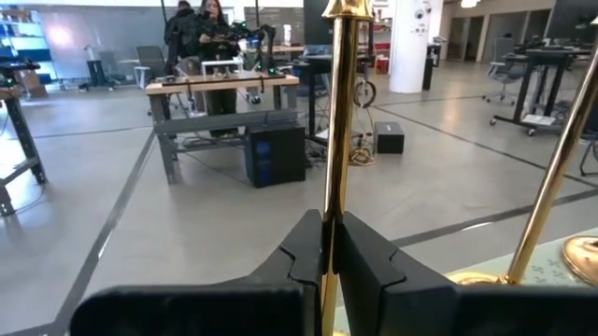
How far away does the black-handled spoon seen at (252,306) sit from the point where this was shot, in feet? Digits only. Black-handled spoon not found
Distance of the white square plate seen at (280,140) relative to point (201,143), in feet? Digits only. No white square plate visible
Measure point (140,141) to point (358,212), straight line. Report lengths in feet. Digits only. 9.3
